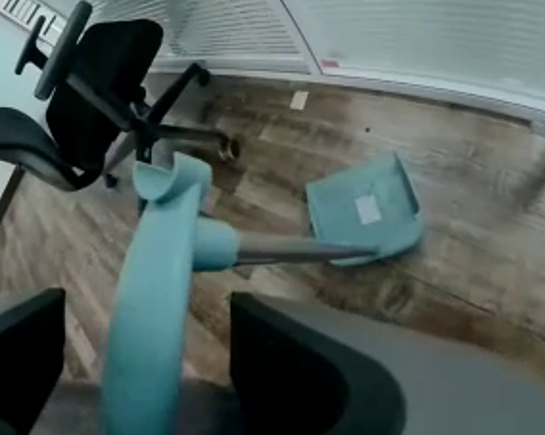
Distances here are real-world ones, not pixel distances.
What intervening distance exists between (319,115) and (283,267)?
41.7cm

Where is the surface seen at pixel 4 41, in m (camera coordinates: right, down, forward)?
(-1.688, -1.152, 1.105)

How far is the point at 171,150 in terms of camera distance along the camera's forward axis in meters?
1.015

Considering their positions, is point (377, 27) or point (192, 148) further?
point (192, 148)

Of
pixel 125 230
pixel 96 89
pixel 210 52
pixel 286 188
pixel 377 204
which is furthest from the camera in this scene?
pixel 125 230

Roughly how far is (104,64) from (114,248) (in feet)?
2.370

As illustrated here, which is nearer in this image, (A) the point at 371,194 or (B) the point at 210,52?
(A) the point at 371,194

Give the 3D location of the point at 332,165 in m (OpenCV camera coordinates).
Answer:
(0.157, -0.128, 0.775)

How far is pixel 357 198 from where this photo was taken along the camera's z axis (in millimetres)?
730

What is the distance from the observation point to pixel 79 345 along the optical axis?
98.4cm

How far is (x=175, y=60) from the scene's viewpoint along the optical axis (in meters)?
1.029

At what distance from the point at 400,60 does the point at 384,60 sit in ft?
0.126

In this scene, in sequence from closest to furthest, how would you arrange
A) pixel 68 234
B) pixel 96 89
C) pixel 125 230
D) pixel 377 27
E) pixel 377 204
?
1. pixel 96 89
2. pixel 377 27
3. pixel 377 204
4. pixel 125 230
5. pixel 68 234

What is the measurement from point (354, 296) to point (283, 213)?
0.264m

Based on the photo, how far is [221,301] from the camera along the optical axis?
2.658 ft

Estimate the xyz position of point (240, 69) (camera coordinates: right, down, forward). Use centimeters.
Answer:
(-8.4, -51.0, 94.2)

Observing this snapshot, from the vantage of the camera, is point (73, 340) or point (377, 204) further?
point (73, 340)

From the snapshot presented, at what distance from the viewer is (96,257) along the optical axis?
106.2 cm

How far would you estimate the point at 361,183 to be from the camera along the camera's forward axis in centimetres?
73.3

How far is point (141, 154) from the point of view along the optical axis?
2.639 ft

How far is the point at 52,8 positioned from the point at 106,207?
0.964 m

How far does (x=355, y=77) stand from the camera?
29.75 inches

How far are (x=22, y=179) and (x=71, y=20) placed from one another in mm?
1926
